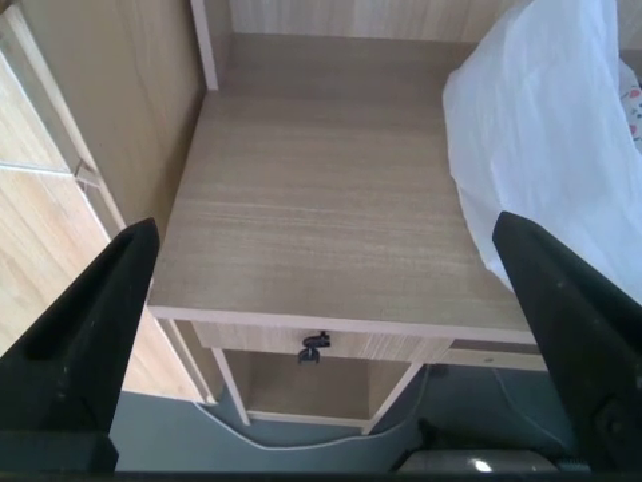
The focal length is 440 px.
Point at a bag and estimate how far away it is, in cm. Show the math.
Position in the image: (551, 147)
Endpoints: (463, 207), (635, 144)
Span in pixels = sqrt((635 - 463)**2 + (207 - 144)**2) = 183 px
True span ~ 15.6 cm
Depth = focal length * true span / span in pixels = 440 * 15.6 / 183 = 37.5 cm
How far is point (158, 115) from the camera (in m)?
0.476
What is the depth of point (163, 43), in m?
0.457
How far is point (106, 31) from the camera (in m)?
0.352
